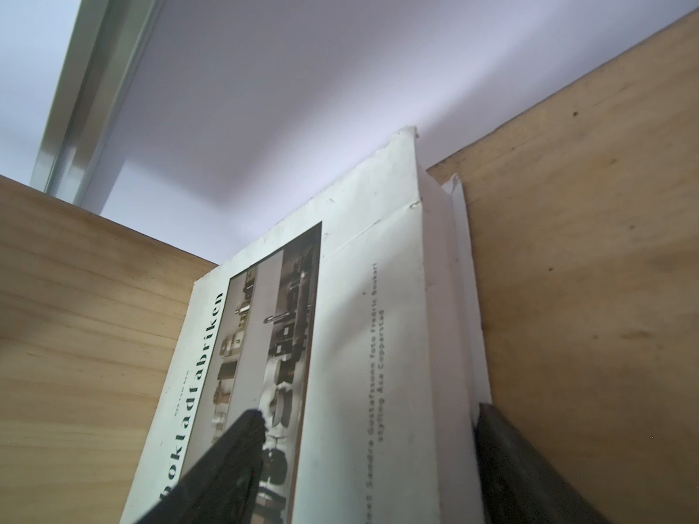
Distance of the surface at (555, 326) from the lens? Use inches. about 3.8 in
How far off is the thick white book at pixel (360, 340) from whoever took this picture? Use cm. about 10.7 cm
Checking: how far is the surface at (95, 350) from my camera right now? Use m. about 0.229 m
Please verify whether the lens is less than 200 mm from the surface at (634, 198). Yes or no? yes
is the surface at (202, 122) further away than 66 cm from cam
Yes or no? no
